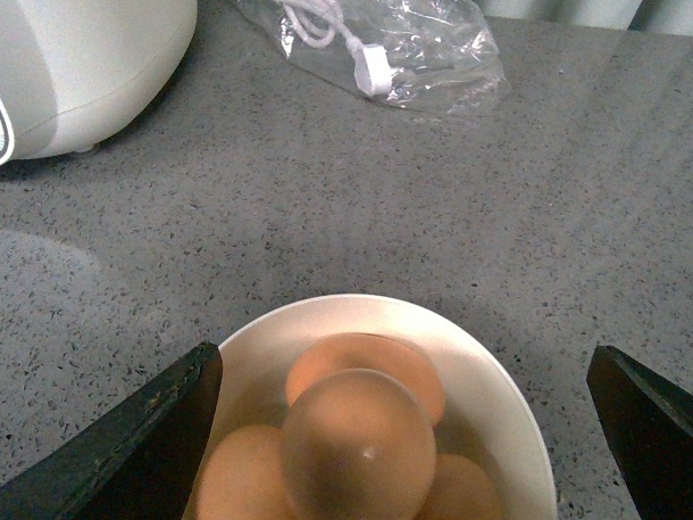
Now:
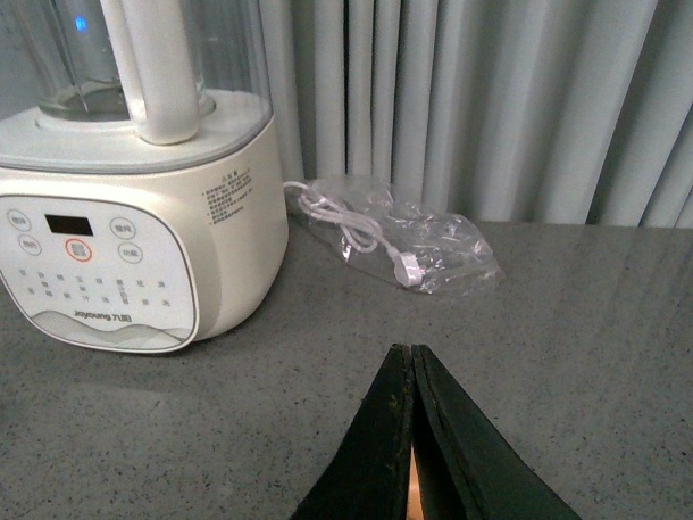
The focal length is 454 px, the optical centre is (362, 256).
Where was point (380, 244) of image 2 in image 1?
[337, 33]
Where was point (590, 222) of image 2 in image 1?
[634, 28]
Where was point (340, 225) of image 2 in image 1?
[282, 4]
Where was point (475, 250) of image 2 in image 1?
[473, 46]
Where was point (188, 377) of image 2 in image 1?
[29, 210]
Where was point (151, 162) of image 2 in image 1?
out of view
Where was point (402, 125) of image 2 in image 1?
out of view
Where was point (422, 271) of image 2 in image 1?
[392, 71]
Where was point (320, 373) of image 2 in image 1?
[228, 212]
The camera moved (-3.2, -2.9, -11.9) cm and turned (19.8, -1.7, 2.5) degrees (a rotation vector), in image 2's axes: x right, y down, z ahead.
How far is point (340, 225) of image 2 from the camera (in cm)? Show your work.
Match in image 1: (282, 4)
Lens distortion: small
Corrected for the turn = (282, 4) rotated by (-19.8, 1.7, -2.5) degrees = (298, 186)
Shift in x = 298 - 340 = -42 px
Pixels from centre = 298 - 362 = -64 px
Depth = (focal length * move right - pixels from centre * move ahead) / shift = (454 * (-3.2) - (-64) * (-11.9)) / (-42) = (-1452.8 - 761.6) / (-42) = -2214.4 / (-42) = 52.7 cm
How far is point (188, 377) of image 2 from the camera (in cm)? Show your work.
Match in image 1: (29, 210)
Lens distortion: small
Corrected for the turn = (29, 210) rotated by (-19.8, 1.7, -2.5) degrees = (41, 383)
Shift in x = 41 - 188 = -147 px
Pixels from centre = 41 - 362 = -321 px
Depth = (focal length * move right - pixels from centre * move ahead) / shift = (454 * (-3.2) - (-321) * (-11.9)) / (-147) = (-1452.8 - 3819.9) / (-147) = -5272.7 / (-147) = 35.9 cm
